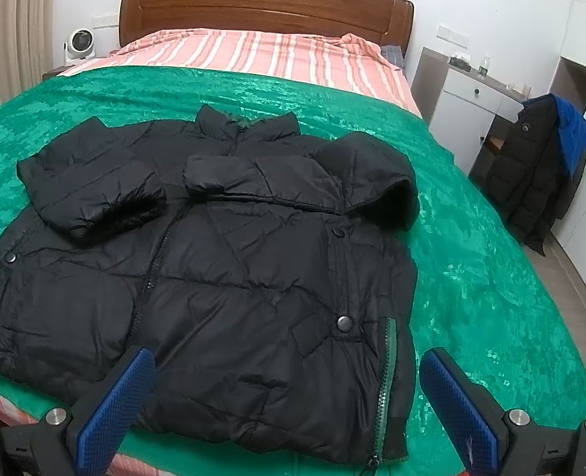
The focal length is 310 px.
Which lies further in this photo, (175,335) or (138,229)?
(138,229)

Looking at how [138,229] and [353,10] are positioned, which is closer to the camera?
[138,229]

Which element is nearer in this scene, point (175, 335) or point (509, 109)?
point (175, 335)

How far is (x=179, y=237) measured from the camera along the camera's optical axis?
27.6 centimetres

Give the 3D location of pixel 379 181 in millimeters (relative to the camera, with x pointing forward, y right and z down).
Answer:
(367, 107, -71)

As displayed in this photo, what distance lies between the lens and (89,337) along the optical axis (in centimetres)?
19.7

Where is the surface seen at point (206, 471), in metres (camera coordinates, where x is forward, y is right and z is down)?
(0.188, -0.069, 0.186)

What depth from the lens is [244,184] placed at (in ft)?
1.147

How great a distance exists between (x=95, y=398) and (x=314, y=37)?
6.608 ft

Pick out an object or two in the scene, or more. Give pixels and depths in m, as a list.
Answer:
- green-edged zip (388, 382): 0.226 m
- stand-up collar (248, 124): 0.609 m
- pink-and-white striped sheet (260, 54): 1.413 m
- dark wooden headboard (266, 2): 1.515 m

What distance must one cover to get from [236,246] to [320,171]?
191mm

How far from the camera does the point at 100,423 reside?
5.8 cm

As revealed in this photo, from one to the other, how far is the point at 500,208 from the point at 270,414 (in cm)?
181.6

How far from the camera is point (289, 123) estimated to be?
0.585 metres

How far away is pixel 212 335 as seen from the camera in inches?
8.34

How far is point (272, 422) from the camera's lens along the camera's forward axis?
17.7 cm

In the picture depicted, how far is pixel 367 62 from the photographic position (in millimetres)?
1570

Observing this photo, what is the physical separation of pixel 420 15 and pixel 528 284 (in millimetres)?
1951
